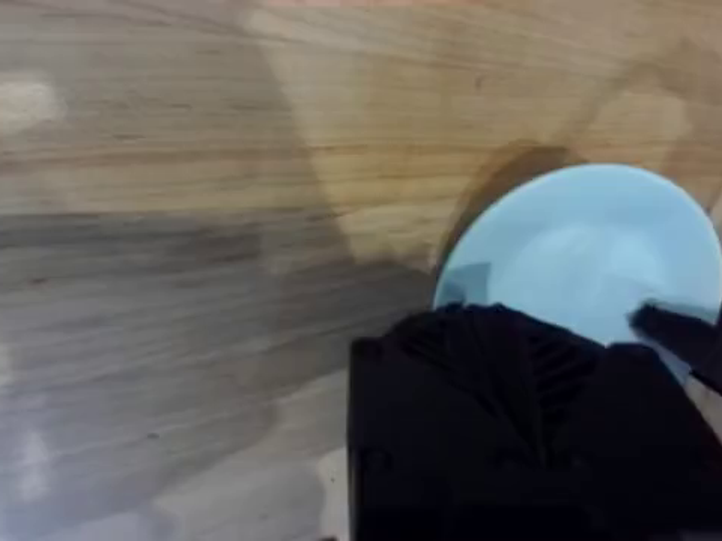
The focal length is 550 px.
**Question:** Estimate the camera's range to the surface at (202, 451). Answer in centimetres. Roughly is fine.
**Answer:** Approximately 17 cm.

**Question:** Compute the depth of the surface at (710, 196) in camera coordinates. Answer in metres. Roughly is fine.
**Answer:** 0.30 m.

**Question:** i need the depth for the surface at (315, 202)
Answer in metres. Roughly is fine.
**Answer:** Somewhere near 0.17 m.

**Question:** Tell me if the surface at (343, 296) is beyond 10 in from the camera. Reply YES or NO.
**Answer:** NO.

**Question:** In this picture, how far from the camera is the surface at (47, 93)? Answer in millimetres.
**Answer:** 120 mm, roughly.

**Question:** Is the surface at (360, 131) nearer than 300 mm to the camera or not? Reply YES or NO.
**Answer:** YES.

